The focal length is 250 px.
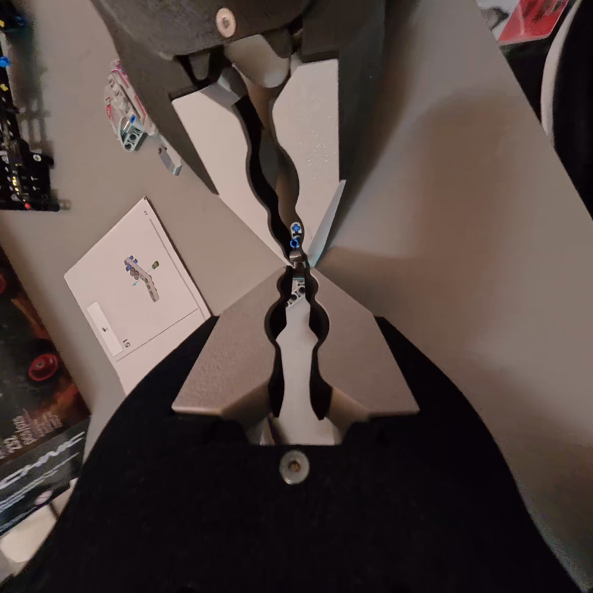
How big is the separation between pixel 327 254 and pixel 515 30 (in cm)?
21.5

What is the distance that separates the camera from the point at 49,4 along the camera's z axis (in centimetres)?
20.0

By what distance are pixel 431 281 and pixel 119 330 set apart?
0.260m

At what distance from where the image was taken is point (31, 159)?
0.691ft

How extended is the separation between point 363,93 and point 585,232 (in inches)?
5.29

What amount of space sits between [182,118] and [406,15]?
136 mm

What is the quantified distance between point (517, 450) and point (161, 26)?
0.259m

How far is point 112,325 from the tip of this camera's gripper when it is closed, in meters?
0.193

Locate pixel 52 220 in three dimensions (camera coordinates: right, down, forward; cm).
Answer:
(-23.1, -7.2, 23.6)

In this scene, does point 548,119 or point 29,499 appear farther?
point 29,499

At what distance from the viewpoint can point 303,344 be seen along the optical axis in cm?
18.0

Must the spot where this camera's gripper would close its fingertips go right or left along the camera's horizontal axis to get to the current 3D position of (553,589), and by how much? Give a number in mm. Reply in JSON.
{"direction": "right", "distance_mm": 41}

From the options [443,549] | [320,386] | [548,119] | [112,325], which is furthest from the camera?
[112,325]

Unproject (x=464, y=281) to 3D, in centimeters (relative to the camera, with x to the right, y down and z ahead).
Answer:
(9.8, -0.9, 14.5)

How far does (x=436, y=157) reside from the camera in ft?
0.459

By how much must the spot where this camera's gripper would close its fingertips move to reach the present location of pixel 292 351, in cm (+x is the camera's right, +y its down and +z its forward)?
(-0.3, 5.5, 3.1)

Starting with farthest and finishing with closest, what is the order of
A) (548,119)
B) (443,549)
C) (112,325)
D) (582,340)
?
(112,325) > (548,119) > (582,340) > (443,549)

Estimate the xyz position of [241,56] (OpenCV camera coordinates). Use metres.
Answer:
(-0.023, -0.098, 0.102)

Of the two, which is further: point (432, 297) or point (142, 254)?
point (142, 254)

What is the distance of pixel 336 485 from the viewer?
47 millimetres

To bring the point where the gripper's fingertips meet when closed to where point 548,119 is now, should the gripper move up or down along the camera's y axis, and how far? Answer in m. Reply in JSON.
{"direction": "up", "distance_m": 0.097}

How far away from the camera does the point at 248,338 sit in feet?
0.284

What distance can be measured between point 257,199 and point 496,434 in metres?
0.195

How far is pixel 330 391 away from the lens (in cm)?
6.9

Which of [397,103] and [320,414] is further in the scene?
[397,103]

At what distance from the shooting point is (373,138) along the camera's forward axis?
148 mm

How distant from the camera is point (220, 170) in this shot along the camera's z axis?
116 millimetres
